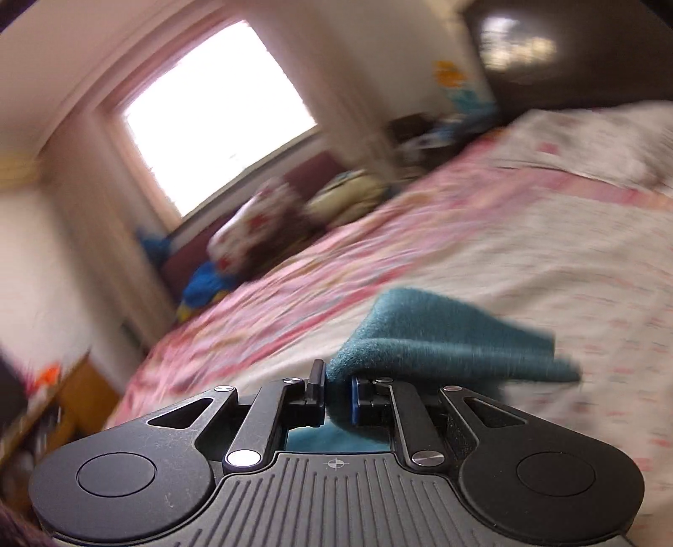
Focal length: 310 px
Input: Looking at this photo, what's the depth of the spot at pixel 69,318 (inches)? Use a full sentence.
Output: The range from the camera to the spot at pixel 69,318 is 65.7 inches.
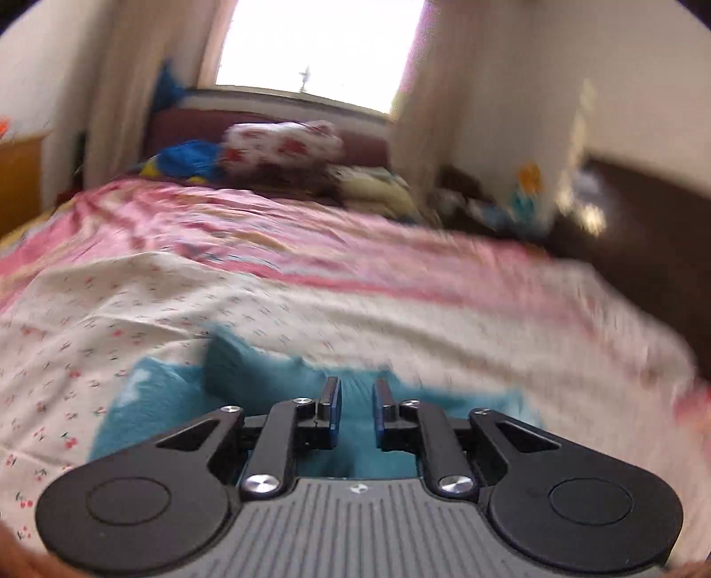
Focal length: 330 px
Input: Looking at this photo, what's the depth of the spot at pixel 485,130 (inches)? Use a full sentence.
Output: The range from the camera to the spot at pixel 485,130 is 81.6 inches.
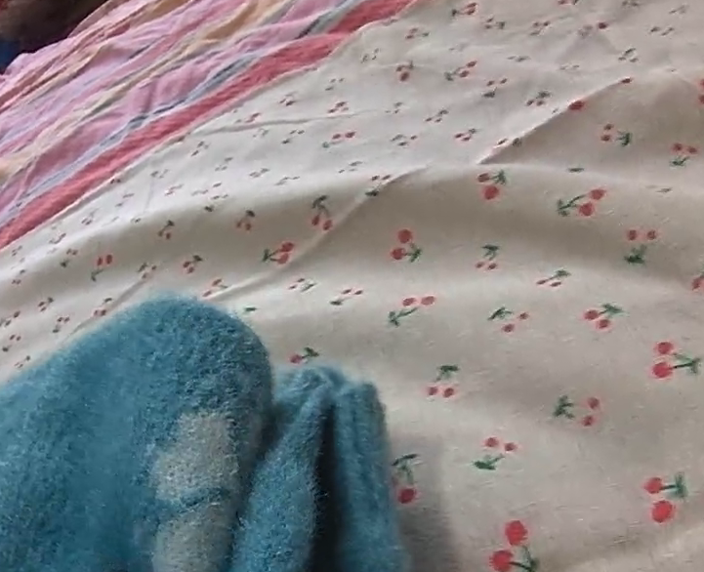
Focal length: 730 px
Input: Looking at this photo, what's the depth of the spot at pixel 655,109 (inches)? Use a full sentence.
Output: The range from the camera to the spot at pixel 655,109 is 11.7 inches.
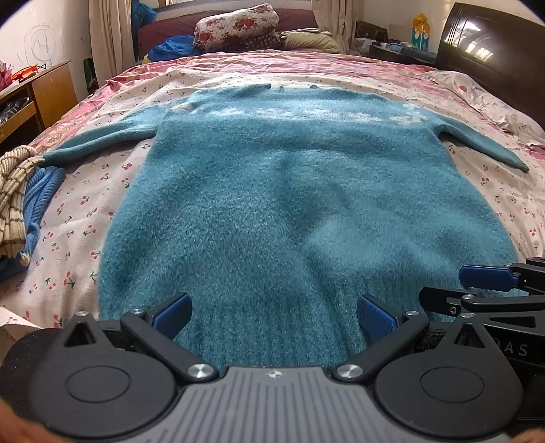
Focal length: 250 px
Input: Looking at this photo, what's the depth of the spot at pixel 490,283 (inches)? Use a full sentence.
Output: The range from the camera to the spot at pixel 490,283 is 5.5 inches.
